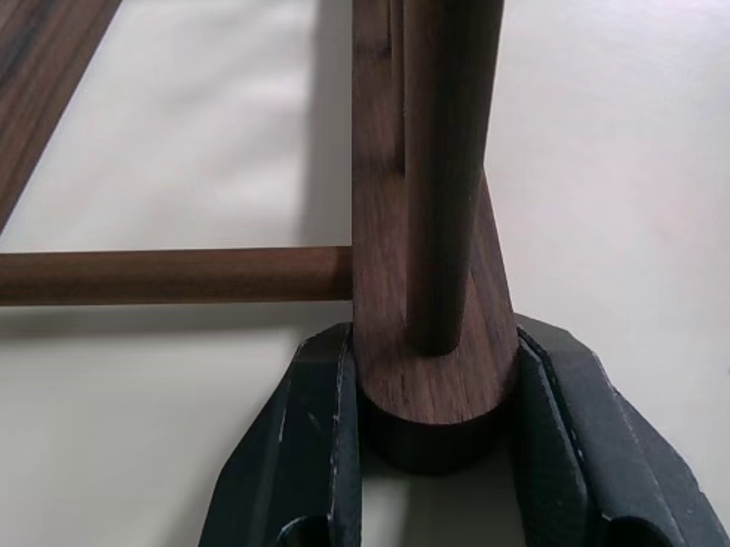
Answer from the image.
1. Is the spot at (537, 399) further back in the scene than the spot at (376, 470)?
Nope
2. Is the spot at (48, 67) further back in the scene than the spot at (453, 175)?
Yep
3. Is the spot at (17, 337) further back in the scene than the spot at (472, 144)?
Yep
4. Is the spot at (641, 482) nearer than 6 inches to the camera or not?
Yep
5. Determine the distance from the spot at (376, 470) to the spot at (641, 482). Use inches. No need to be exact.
2 inches
